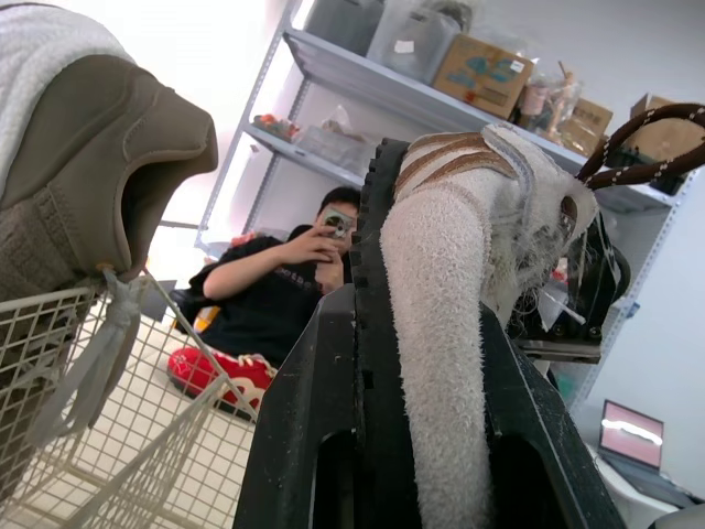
Between the person at [296, 276] and the shoe at [94, 165], the nearer to the camera turns out to be the shoe.
Between pixel [545, 413] and pixel [80, 228], the nearer to the camera turns out to be pixel [545, 413].
Between pixel [524, 380] and pixel [93, 381], the nearer to the camera turns out to be pixel [524, 380].
